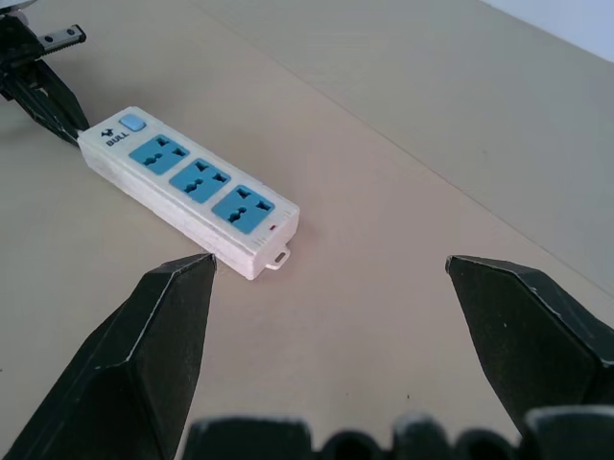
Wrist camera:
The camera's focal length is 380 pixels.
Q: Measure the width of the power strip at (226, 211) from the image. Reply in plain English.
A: Around 6.0 centimeters across.
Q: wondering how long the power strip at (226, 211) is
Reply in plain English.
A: 17.8 centimeters end to end.
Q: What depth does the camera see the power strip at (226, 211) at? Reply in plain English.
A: 26.2 centimeters from the camera.
